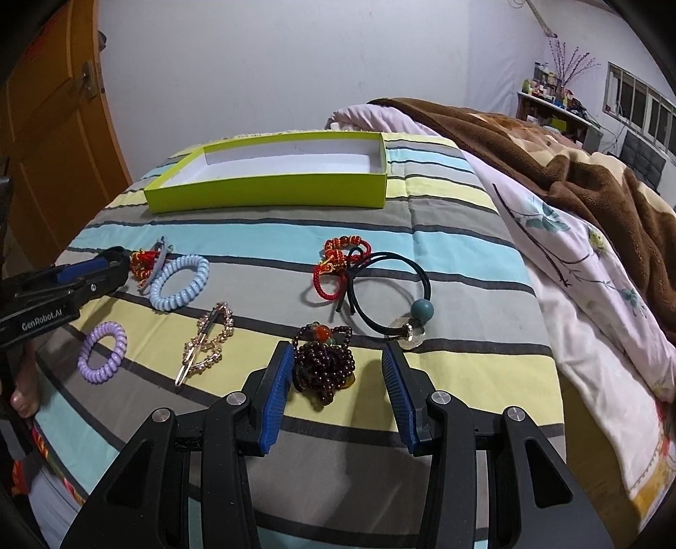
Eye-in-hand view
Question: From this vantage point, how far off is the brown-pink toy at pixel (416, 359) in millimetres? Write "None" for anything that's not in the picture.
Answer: None

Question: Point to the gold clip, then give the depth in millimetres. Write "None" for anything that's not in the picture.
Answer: (207, 342), 140 millimetres

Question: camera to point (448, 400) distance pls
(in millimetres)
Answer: 74 millimetres.

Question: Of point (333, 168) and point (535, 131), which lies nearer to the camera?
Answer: Point (333, 168).

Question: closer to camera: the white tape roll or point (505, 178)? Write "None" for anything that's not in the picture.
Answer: None

